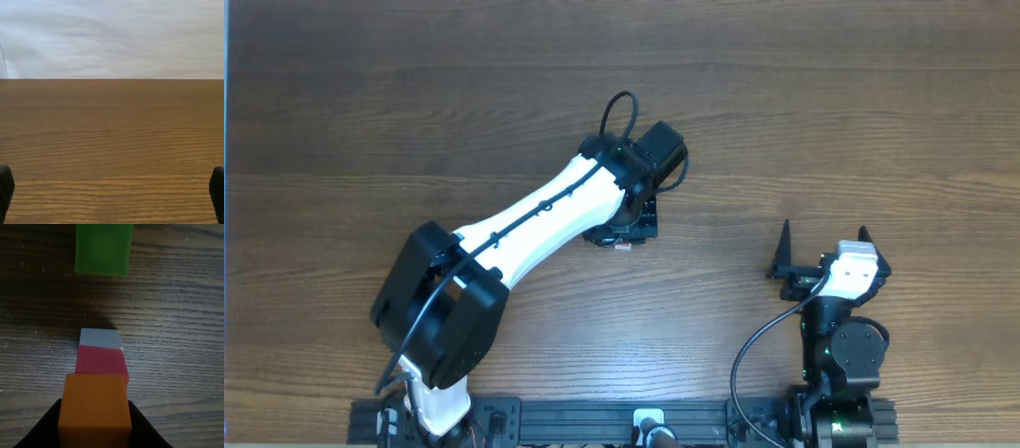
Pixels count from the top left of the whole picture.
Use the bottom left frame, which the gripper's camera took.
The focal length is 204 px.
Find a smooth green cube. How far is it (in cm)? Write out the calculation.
Position in the image: (103, 249)
Endpoints: (76, 248), (130, 250)
Span in pixels = sqrt((130 - 76)^2 + (250 - 248)^2) = 54 px
Real span: about 2.5 cm
Depth = focal length * real span / span in pixels = 204 * 2.5 / 54 = 9.4 cm
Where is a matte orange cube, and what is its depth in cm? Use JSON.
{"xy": [94, 408], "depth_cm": 7.7}
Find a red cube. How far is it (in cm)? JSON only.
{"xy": [102, 363], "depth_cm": 10.7}
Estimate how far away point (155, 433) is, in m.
0.068
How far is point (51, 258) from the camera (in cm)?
12.2
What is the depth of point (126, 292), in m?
0.131
